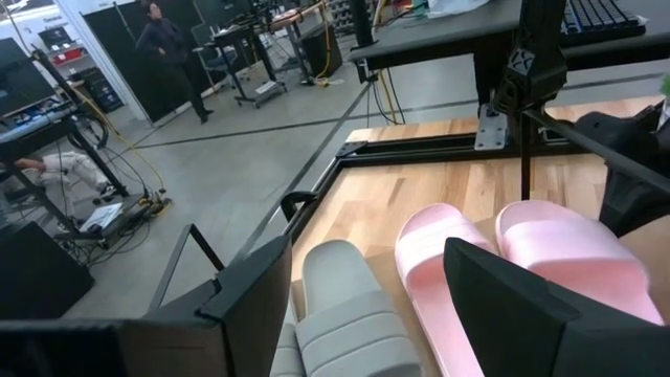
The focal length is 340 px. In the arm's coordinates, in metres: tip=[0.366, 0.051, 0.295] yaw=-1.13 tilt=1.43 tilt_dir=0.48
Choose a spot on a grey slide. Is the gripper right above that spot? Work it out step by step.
Grey slide: pixel (354, 341)
Spot straight below the gripper: below the image
Gap right in the image ≈ -0.046 m
Gap up in the image ≈ 0.111 m
Image right, in the arm's axes = (cos(yaw), sin(yaw)) = (cos(-1.13), sin(-1.13)) = (0.427, -0.904)
Image up, in the arm's axes = (-sin(yaw), cos(yaw)) = (0.904, 0.427)
Move = gap right × image right + gap up × image up = -0.046 × (0.427, -0.904) + 0.111 × (0.904, 0.427) = (0.081, 0.089) m
Target = tip + move = (0.366, 0.051) + (0.081, 0.089) = (0.447, 0.140) m
Length of the move = √(0.081² + 0.089²) = 0.120 m
Lined up (within 0.02 m)? 0.120 ≥ 0.02, so no
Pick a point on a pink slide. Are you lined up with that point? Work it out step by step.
Pink slide: pixel (557, 242)
Spot straight below the gripper: below the image
Gap right in the image ≈ 0.153 m
Gap up in the image ≈ 0.165 m
Image right, in the arm's axes = (cos(yaw), sin(yaw)) = (cos(-1.13), sin(-1.13)) = (0.427, -0.904)
Image up, in the arm's axes = (-sin(yaw), cos(yaw)) = (0.904, 0.427)
Move = gap right × image right + gap up × image up = 0.153 × (0.427, -0.904) + 0.165 × (0.904, 0.427) = (0.214, -0.068) m
Target = tip + move = (0.366, 0.051) + (0.214, -0.068) = (0.580, -0.017) m
Length of the move = √(0.214² + (-0.068)²) = 0.225 m
Lined up (within 0.02 m)? 0.225 ≥ 0.02, so no
